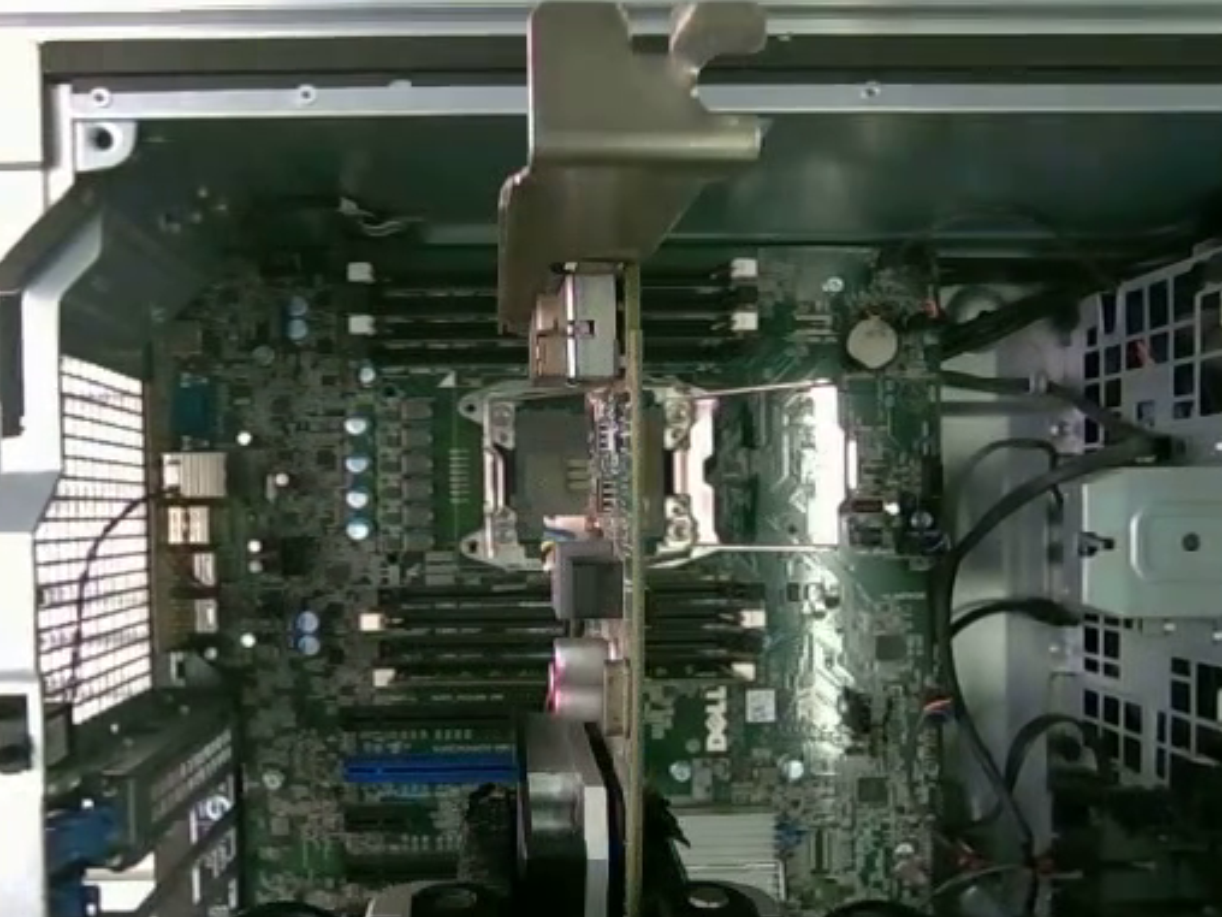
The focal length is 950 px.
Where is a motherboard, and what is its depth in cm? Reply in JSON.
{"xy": [374, 482], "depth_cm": 37.8}
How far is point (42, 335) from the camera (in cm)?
24.3
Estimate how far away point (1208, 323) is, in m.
0.32
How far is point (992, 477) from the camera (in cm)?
38.8
